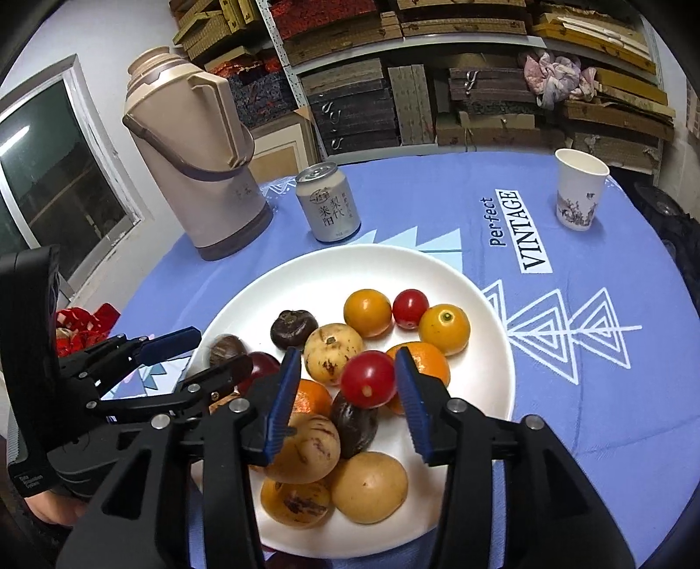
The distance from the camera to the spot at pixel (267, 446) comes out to 6 centimeters.
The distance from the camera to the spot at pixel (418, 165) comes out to 43 centimeters.
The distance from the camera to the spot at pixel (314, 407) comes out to 15 centimeters.
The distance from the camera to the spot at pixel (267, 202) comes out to 45 centimeters.
